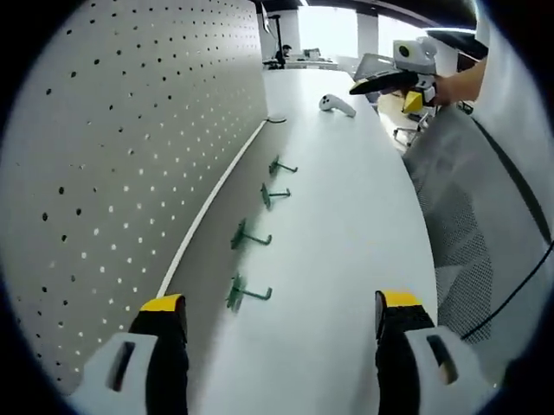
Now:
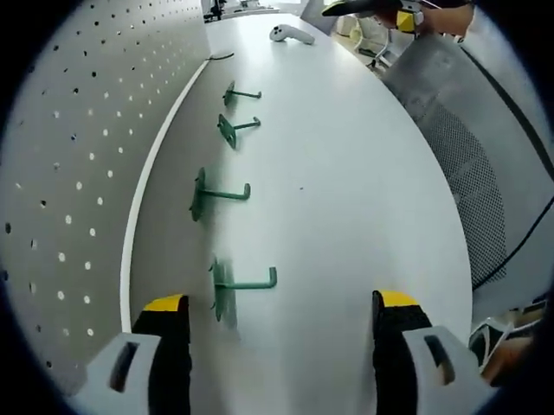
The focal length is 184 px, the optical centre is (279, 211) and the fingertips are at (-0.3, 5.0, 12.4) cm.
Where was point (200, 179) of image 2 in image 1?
[242, 225]
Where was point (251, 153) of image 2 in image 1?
[279, 215]
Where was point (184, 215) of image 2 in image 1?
[225, 246]
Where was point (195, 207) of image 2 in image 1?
[234, 241]
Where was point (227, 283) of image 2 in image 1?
[241, 288]
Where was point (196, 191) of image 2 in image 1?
[237, 231]
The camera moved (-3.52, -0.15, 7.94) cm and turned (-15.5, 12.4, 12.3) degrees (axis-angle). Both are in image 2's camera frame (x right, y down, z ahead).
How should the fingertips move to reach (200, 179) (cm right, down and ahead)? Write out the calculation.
Same point in image 1: (242, 225)
Lens distortion: small
Corrected for the turn = (242, 225) rotated by (15.5, -12.4, -12.3) degrees = (196, 187)
Parallax in y = 187 - 179 = 8 px, too small to triangulate
Estimated depth ≈ 13.8 cm
Right of the camera ≈ -6.4 cm
Down from the camera ≈ -2.6 cm
From the fingertips = (right, down, depth) - fingertips = (-6.4, -2.6, 13.8) - (-0.3, 5.0, 12.4) = (-6.1, -7.6, 1.4) cm
Between the fingers? no
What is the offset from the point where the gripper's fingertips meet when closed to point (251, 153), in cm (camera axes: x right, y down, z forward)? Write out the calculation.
Same point in image 1: (279, 215)
Lens distortion: too large to triangulate
Estimated depth ≈ 16.6 cm
Right of the camera ≈ -2.6 cm
Down from the camera ≈ -5.5 cm
From the fingertips = (right, down, depth) - fingertips = (-2.6, -5.5, 16.6) - (-0.3, 5.0, 12.4) = (-2.3, -10.5, 4.2) cm
Between the fingers? no
